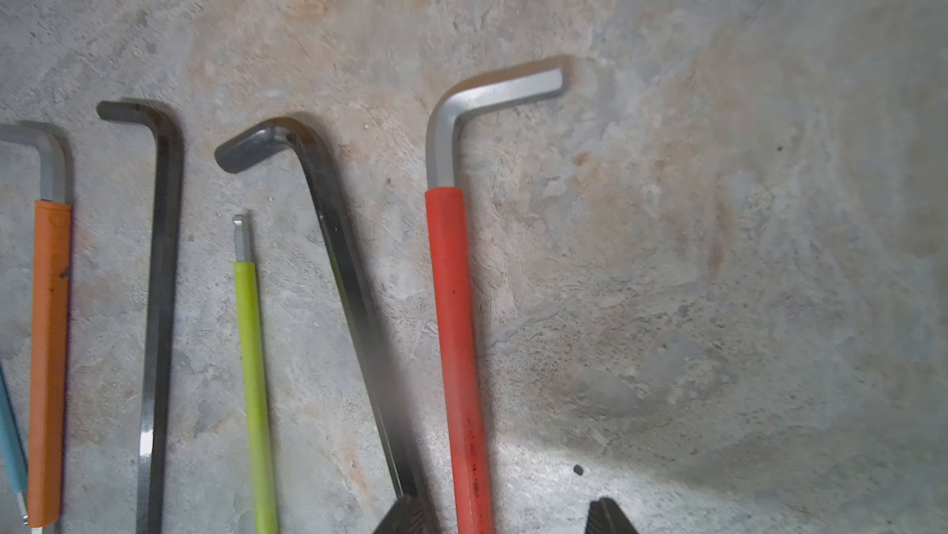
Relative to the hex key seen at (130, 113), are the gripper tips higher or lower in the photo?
lower
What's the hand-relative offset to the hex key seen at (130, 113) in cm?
16.9 centimetres left, then 7.8 centimetres up, then 12.2 centimetres forward
